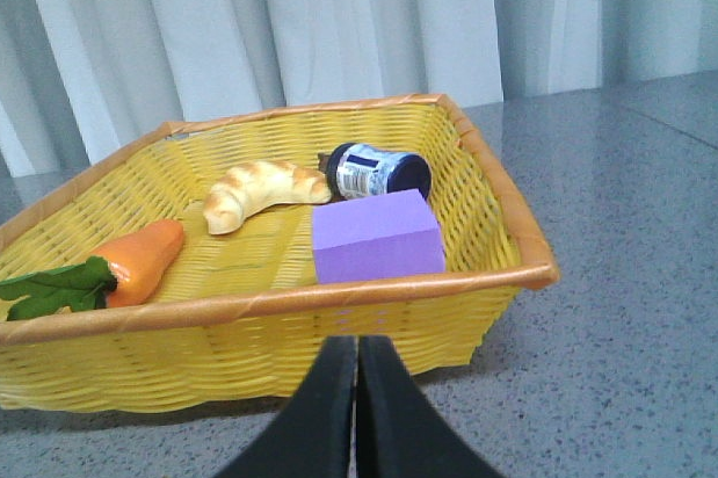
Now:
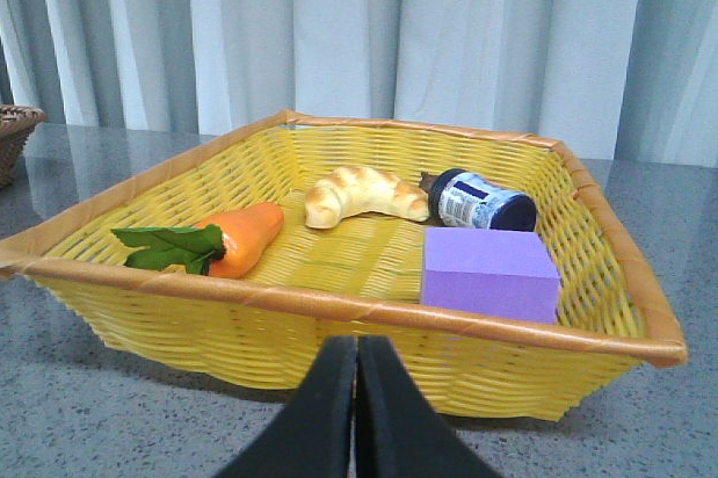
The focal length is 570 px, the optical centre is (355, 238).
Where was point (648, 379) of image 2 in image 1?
[552, 302]
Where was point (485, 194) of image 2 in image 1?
[376, 162]
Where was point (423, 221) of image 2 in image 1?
[327, 201]
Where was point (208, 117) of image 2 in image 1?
[95, 146]
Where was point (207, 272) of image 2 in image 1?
[103, 306]
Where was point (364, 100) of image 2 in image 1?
[252, 94]
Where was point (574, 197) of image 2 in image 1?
[459, 146]
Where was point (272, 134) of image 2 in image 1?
[156, 148]
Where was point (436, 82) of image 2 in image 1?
[318, 62]
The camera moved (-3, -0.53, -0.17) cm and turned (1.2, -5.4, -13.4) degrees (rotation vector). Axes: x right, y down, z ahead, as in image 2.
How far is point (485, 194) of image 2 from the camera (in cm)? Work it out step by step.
In image 1: (376, 162)
Lens distortion: small
Corrected for the turn = (376, 162) rotated by (-1.2, 5.4, 13.4) degrees = (445, 187)
Parallax in x = 445 - 485 = -40 px
Pixels from centre = 445 - 355 = 90 px
Depth = (focal length * move right - pixels from centre * move ahead) / parallax = (570 * (-3) - 90 * (-0.17)) / (-40) = (-1710 - (-15.3)) / (-40) = -1694.7 / (-40) = 42.4 cm
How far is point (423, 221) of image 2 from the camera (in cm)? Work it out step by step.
In image 1: (327, 201)
Lens distortion: small
Corrected for the turn = (327, 201) rotated by (-1.2, 5.4, 13.4) degrees = (388, 214)
Parallax in x = 388 - 423 = -35 px
Pixels from centre = 388 - 355 = 33 px
Depth = (focal length * move right - pixels from centre * move ahead) / parallax = (570 * (-3) - 33 * (-0.17)) / (-35) = (-1710 - (-5.61)) / (-35) = -1704.39 / (-35) = 48.7 cm
